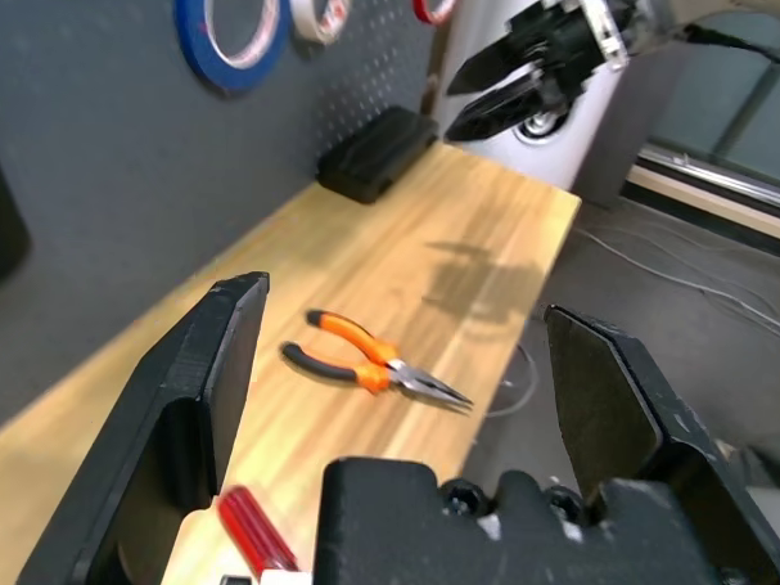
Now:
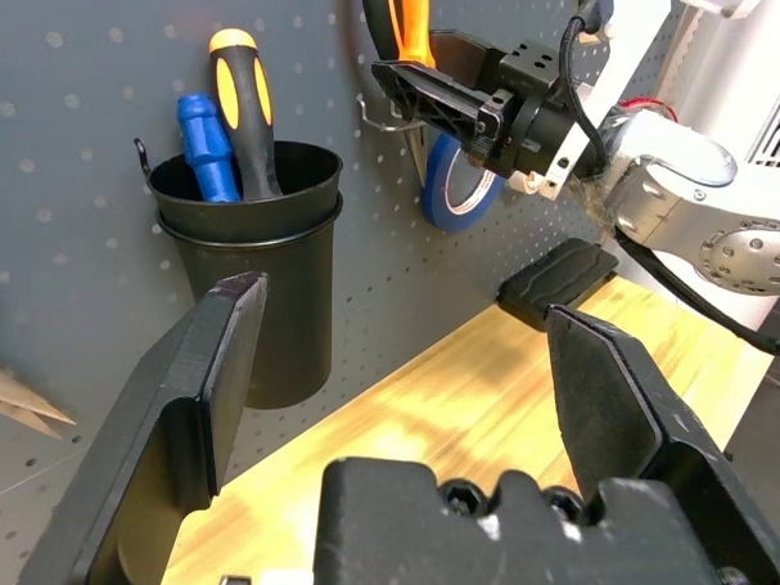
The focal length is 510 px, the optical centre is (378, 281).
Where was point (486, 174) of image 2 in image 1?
[266, 16]
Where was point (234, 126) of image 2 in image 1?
out of view
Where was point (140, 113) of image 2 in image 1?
out of view
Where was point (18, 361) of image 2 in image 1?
out of view
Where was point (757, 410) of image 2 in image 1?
[576, 263]
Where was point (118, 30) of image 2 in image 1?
out of view
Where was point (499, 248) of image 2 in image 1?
[304, 115]
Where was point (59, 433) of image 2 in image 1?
out of view
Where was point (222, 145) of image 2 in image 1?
out of view
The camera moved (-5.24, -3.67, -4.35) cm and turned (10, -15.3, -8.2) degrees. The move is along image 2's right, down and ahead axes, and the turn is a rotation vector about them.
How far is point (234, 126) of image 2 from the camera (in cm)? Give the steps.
Same point in image 1: out of view, so can't triangulate
Depth by eye ≈ 24.3 cm
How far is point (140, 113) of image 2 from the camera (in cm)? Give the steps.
Same point in image 1: out of view, so can't triangulate
Depth by eye ≈ 24.3 cm
